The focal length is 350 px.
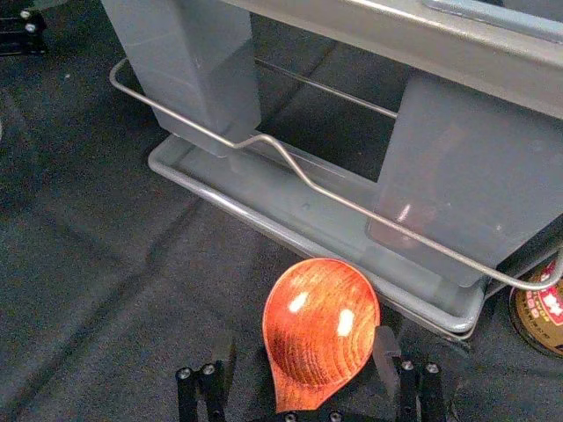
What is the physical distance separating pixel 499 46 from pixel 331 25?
41mm

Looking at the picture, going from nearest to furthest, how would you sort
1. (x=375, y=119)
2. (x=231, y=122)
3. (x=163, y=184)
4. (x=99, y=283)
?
(x=231, y=122) < (x=99, y=283) < (x=163, y=184) < (x=375, y=119)

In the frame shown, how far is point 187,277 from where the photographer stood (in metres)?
0.22

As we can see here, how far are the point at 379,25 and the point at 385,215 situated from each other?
95mm

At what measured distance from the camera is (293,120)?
0.29 m

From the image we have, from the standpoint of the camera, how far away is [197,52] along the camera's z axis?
15.4cm

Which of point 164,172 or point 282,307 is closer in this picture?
point 282,307

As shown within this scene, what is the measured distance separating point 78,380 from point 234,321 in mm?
93

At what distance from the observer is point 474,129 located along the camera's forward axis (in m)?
0.10

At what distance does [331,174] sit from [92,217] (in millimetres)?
172

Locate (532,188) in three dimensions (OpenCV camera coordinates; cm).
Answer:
(7.9, -0.7, 10.8)

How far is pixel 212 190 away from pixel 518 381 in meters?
0.21

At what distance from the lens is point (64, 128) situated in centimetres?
28.8

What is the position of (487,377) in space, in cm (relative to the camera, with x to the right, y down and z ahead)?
(11.3, 9.1, 18.8)

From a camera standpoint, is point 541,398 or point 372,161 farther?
point 372,161

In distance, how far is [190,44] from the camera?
15.1 cm

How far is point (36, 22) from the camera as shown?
198 mm

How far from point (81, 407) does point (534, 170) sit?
0.777ft

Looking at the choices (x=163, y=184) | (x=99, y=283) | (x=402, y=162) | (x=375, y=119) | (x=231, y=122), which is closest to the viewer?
(x=402, y=162)

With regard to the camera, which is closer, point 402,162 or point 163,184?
point 402,162

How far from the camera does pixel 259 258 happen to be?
0.23 meters

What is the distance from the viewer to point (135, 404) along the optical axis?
0.19 metres

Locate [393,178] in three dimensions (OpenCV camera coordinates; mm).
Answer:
(46, -14, 140)
